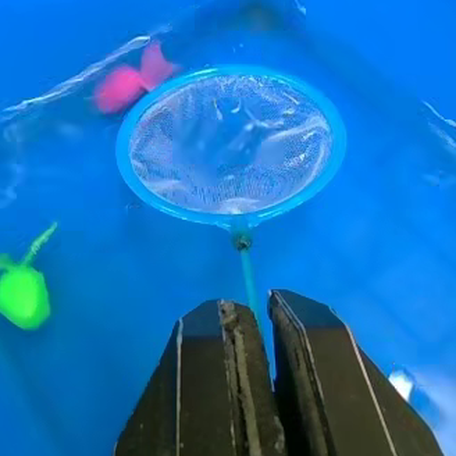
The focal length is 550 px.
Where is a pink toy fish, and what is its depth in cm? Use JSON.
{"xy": [125, 84], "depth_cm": 21.7}
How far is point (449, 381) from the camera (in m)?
0.153
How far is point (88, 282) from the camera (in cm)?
18.1
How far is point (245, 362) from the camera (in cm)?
7.2
